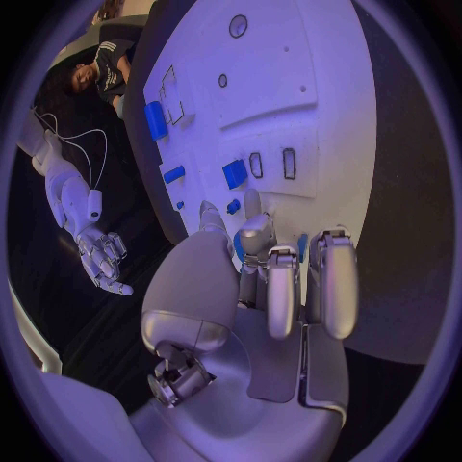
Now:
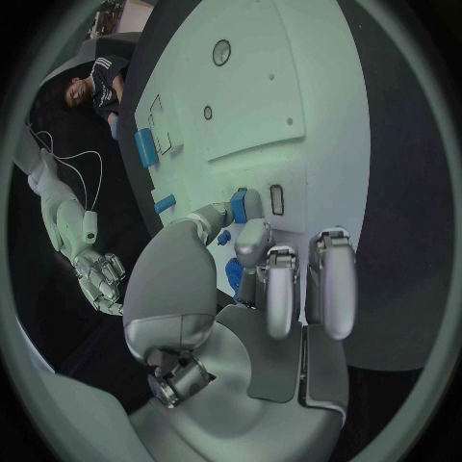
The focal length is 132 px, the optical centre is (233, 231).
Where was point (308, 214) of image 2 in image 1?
[319, 180]
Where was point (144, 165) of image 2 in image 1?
[154, 137]
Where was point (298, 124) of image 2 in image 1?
[311, 92]
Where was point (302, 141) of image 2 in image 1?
[314, 109]
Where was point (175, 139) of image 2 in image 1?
[188, 107]
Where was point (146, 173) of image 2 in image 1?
[154, 147]
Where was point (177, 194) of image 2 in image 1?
[187, 165]
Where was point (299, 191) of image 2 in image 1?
[311, 155]
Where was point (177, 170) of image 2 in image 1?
[188, 141]
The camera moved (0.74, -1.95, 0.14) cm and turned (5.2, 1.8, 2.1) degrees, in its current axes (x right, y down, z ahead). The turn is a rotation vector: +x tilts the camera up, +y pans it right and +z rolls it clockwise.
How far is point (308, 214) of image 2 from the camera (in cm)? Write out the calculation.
Match in image 1: (319, 180)
Lens distortion: too large to triangulate
Depth by eye: about 11.2 cm
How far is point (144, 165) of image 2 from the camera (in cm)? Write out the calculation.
Match in image 1: (154, 137)
Lens distortion: too large to triangulate
Depth by eye: about 20.5 cm
